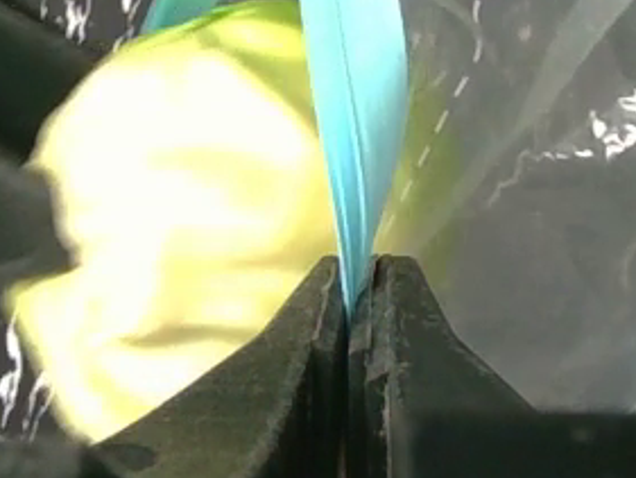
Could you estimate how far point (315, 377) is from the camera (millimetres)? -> About 104 mm
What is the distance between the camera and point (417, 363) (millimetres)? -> About 101 mm
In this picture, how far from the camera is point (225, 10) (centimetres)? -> About 18.3 cm
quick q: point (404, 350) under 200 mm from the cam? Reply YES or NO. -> YES
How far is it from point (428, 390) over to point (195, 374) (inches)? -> About 3.2 in
